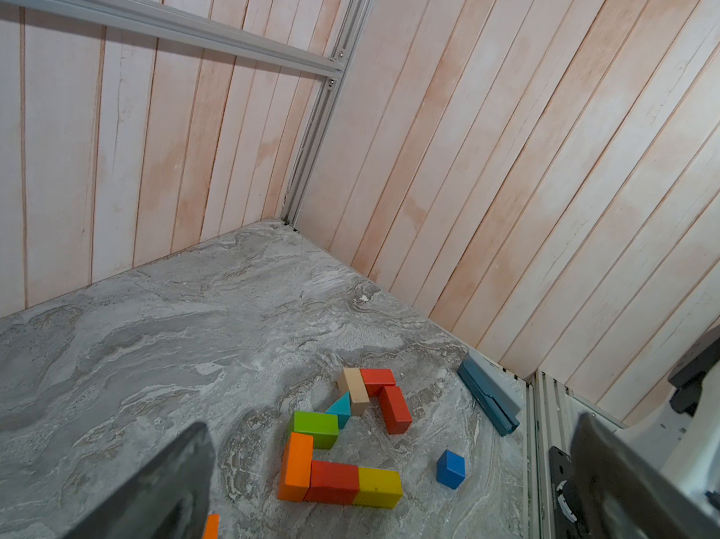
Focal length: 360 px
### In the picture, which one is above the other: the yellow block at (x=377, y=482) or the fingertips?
the fingertips

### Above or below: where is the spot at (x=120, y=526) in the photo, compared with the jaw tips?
below

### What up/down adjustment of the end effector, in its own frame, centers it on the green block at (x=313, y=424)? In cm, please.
down by 33.9cm

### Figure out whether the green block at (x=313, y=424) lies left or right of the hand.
left

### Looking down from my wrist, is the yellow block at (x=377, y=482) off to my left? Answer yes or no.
yes

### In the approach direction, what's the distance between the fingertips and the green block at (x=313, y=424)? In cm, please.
24.8cm

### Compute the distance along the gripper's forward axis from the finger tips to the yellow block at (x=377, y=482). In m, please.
0.202m

